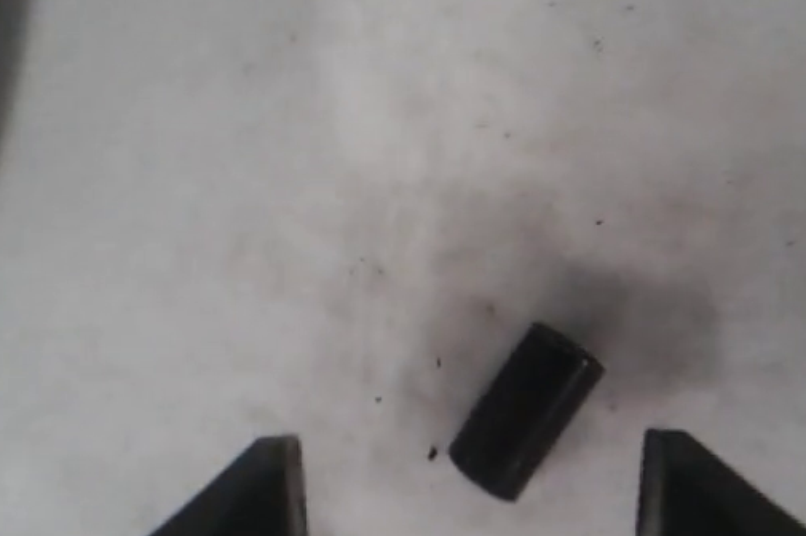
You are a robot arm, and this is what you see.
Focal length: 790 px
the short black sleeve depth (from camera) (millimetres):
152
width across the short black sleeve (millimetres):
17
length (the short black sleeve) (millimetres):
34
